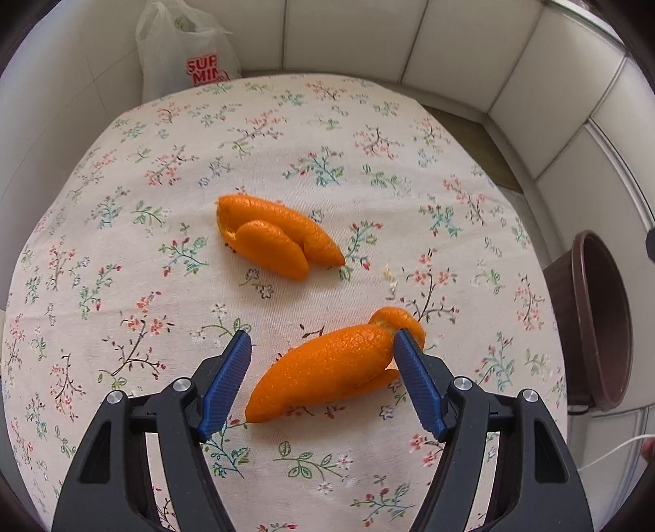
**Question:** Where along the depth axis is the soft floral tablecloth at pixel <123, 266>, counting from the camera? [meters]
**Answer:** 0.148

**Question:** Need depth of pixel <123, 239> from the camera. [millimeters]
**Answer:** 157

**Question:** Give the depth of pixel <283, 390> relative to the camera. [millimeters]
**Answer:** 113

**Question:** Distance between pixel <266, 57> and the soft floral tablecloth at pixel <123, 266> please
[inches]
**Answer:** 31.5

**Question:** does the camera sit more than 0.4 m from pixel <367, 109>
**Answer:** No.

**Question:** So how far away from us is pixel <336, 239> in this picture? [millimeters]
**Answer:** 175

